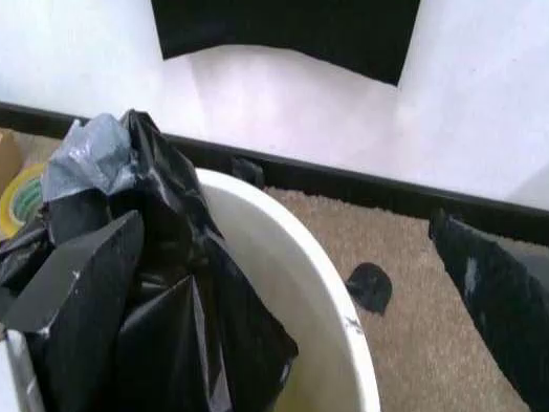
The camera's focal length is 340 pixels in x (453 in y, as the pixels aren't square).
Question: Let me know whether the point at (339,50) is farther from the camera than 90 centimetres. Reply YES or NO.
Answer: NO

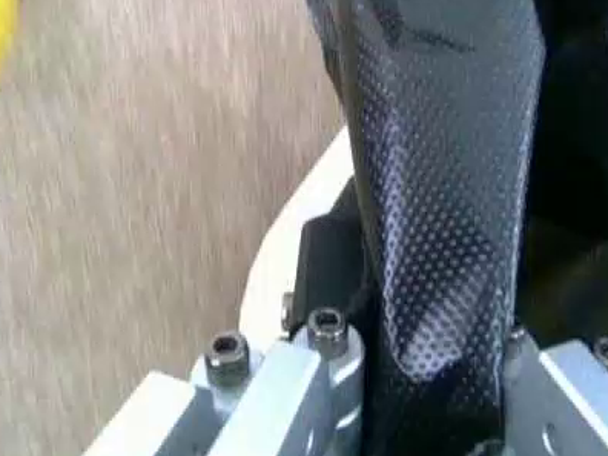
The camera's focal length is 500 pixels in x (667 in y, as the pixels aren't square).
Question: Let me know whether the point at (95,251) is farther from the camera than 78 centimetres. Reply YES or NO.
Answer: NO

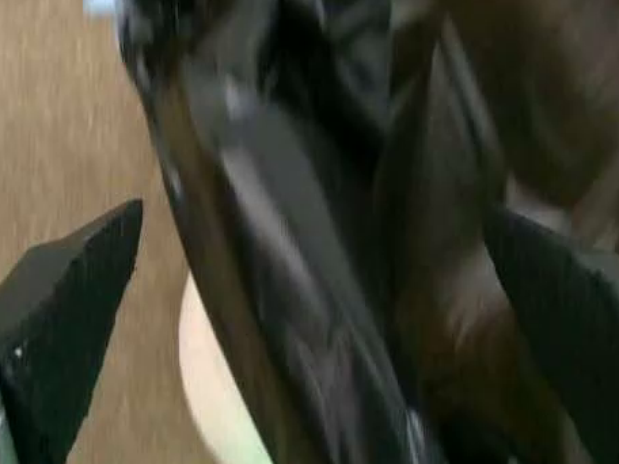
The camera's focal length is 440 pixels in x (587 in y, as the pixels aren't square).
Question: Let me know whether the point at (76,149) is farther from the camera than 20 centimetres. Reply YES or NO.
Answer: YES

